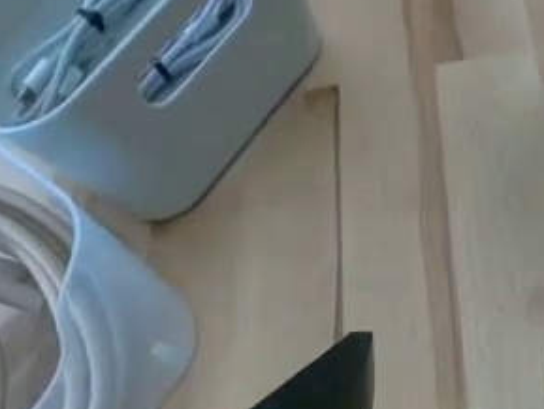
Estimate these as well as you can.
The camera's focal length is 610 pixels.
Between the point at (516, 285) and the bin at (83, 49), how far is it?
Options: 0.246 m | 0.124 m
0.246 m
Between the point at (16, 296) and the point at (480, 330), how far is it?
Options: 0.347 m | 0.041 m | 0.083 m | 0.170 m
0.170 m
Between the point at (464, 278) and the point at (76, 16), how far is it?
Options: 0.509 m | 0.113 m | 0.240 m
0.240 m
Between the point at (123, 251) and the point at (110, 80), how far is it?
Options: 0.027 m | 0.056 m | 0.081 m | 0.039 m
0.056 m
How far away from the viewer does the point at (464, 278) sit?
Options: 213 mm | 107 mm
213 mm
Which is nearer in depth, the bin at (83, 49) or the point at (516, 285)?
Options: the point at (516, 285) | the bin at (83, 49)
the point at (516, 285)
